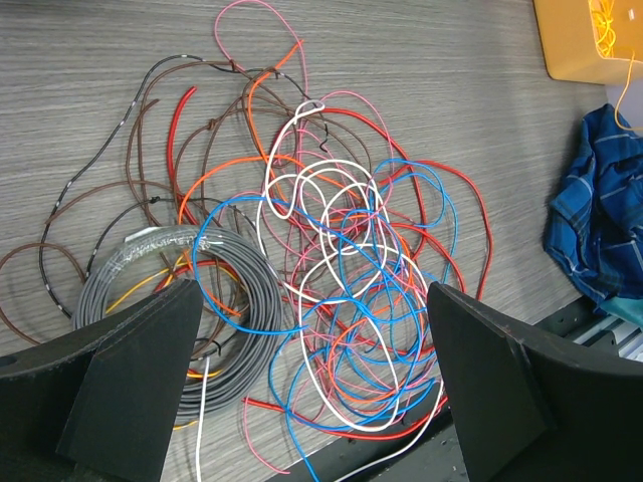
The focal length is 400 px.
Looking down the gripper's axis, how far ahead of the tips is the grey coil at pixel (253,353) (cm)?
=> 2.6 cm
To grab the grey coil at pixel (253,353), do I steer left or right?
=> left
